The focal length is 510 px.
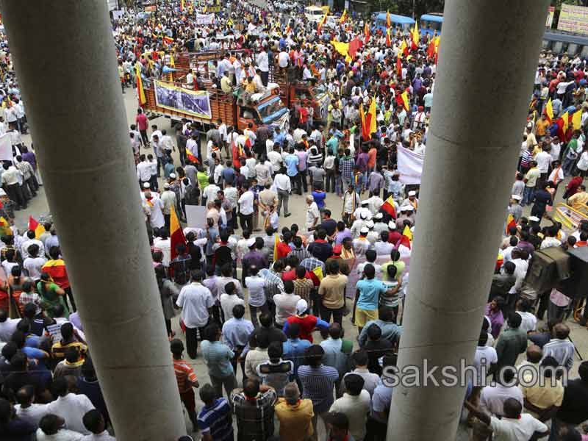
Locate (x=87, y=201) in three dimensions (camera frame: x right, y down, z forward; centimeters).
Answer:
(-156, -15, 381)

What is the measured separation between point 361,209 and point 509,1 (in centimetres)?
658

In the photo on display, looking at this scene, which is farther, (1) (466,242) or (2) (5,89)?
(2) (5,89)

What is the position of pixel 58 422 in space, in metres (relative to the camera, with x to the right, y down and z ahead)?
(-2.22, 1.90, 4.75)

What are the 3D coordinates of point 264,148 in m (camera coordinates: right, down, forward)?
(-0.89, -2.16, 15.24)

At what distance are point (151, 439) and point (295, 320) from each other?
7.40ft

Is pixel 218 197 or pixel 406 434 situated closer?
pixel 406 434

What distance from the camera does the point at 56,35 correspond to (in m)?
3.26

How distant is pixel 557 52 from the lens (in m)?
31.5

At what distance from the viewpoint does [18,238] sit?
9.44 meters

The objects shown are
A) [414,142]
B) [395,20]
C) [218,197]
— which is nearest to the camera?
[218,197]

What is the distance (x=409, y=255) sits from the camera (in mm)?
8414

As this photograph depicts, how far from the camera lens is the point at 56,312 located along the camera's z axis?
301 inches

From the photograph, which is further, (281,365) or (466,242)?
(281,365)

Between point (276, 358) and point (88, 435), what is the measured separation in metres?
2.02

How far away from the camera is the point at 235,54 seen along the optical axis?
75.3 feet

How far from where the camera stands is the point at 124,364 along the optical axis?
4602mm

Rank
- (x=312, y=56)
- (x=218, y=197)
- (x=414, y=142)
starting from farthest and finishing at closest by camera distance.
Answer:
(x=312, y=56), (x=414, y=142), (x=218, y=197)

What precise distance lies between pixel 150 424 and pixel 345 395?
1.98 metres

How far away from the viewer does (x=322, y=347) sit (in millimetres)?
5948

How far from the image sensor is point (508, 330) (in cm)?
650

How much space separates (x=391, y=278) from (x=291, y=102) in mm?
13012

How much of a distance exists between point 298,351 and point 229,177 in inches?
269
